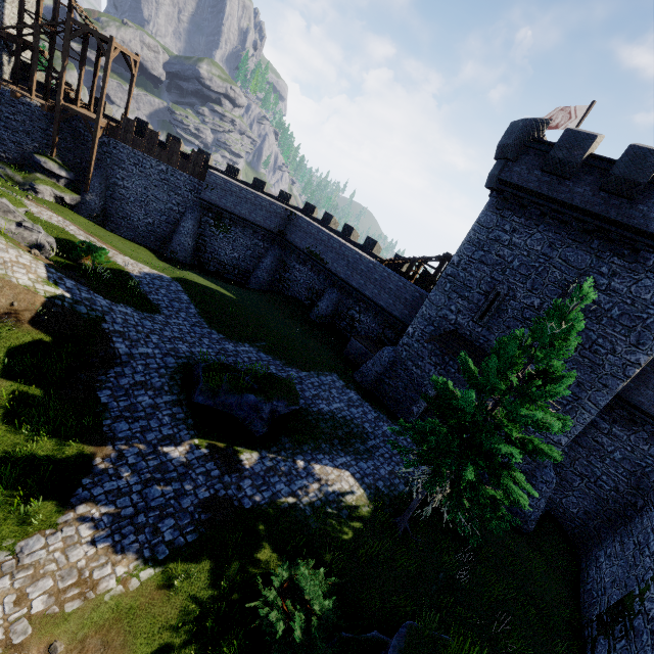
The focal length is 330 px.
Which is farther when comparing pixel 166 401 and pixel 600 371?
pixel 600 371

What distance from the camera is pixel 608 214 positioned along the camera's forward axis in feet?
46.8

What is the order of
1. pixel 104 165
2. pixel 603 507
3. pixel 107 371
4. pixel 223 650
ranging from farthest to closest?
1. pixel 104 165
2. pixel 603 507
3. pixel 107 371
4. pixel 223 650

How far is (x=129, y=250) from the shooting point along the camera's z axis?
26.7m

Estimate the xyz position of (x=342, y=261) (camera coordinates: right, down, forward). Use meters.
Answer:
(1.32, -5.50, 27.28)

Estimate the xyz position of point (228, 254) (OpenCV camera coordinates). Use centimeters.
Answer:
(-986, -720, 3269)

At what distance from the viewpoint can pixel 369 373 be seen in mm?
21594

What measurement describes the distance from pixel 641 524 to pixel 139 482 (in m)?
21.2

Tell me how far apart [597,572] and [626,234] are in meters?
15.5

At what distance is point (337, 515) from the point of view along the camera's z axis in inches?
477

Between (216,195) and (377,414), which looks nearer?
(377,414)

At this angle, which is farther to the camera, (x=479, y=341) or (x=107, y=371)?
(x=479, y=341)

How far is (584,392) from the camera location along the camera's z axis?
50.3 feet

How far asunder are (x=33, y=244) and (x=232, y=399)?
1238 centimetres

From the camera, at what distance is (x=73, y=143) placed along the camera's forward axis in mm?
28125

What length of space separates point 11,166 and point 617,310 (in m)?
42.2

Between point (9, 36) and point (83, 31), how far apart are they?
6836mm

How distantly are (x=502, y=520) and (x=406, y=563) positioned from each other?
394cm

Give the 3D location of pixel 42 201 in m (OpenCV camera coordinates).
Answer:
(-22.61, -9.95, 25.98)

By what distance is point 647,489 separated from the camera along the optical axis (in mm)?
16062

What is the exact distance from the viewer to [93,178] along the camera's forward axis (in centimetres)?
2883

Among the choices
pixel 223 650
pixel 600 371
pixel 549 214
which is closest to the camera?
pixel 223 650

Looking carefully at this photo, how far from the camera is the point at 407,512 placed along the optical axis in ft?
41.3
